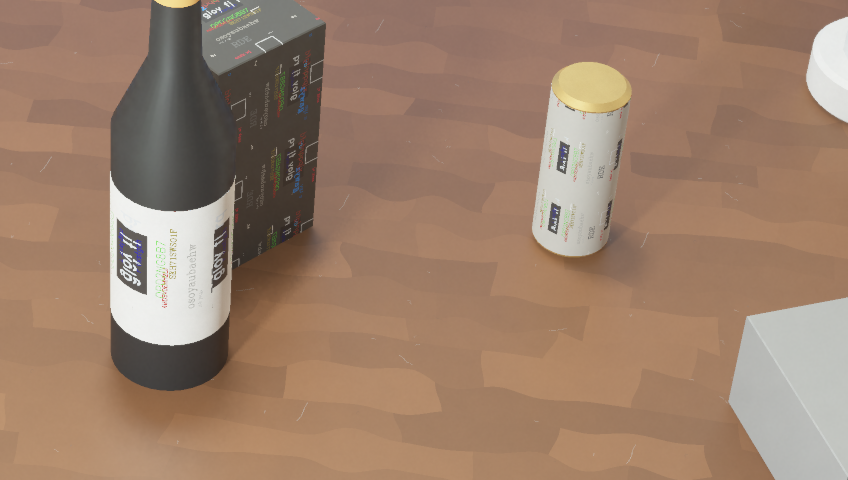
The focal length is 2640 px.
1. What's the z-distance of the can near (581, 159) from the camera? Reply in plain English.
The z-distance from the camera to the can near (581, 159) is 1.74 m.
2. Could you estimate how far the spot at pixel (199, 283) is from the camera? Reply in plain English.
The camera's distance to the spot at pixel (199, 283) comes out to 1.63 m.
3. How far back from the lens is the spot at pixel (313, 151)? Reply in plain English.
In camera coordinates, the spot at pixel (313, 151) has a depth of 1.76 m.
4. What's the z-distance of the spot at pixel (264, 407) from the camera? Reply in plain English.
The camera's distance to the spot at pixel (264, 407) comes out to 1.67 m.
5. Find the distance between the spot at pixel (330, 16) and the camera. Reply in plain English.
The camera sees the spot at pixel (330, 16) at a depth of 2.00 m.
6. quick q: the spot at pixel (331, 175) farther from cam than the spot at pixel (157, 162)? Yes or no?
yes
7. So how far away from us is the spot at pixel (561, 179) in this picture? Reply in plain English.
The distance from the camera to the spot at pixel (561, 179) is 1.76 m.
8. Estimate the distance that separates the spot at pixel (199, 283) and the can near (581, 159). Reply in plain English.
The distance from the spot at pixel (199, 283) to the can near (581, 159) is 0.28 m.
